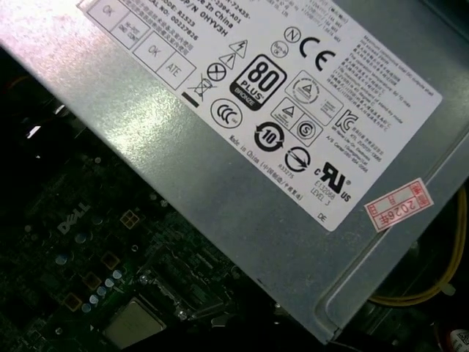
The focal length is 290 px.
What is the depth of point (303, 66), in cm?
6.8
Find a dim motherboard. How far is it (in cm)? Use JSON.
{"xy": [105, 267], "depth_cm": 19.8}
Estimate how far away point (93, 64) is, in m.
0.07
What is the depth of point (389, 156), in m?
0.07
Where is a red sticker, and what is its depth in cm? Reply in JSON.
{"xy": [404, 202], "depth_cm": 6.7}
